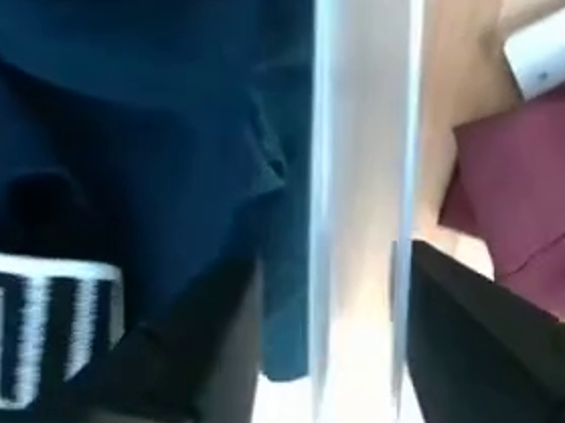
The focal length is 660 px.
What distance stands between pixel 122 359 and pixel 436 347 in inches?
1.63

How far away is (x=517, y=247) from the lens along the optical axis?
0.188m

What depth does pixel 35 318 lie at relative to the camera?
0.187 meters

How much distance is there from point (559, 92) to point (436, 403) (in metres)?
0.146

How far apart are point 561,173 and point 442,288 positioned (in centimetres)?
11.2

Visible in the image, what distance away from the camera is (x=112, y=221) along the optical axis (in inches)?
7.93

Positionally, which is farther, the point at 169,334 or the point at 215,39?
the point at 215,39

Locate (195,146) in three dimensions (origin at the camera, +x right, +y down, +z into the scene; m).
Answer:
(-0.025, -0.019, 0.188)

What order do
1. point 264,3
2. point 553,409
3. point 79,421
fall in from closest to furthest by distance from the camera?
point 79,421 < point 553,409 < point 264,3

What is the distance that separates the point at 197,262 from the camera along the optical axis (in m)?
0.189

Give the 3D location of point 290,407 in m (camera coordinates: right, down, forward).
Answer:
(0.003, 0.080, 0.275)

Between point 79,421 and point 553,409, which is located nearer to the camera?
point 79,421

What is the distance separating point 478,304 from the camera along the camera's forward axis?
3.17 inches

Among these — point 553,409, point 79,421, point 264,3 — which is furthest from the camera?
point 264,3

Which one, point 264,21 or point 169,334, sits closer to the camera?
point 169,334

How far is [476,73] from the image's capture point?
8.49 inches

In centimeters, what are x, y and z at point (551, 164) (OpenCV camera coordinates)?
(7.4, -1.3, 18.0)

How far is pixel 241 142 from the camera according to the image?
0.182m

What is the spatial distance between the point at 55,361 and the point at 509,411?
0.499 feet

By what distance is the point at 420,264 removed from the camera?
9.5cm

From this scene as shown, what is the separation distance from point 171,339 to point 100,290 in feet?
0.386

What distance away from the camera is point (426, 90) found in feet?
0.724

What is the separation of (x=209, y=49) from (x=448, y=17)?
0.269ft
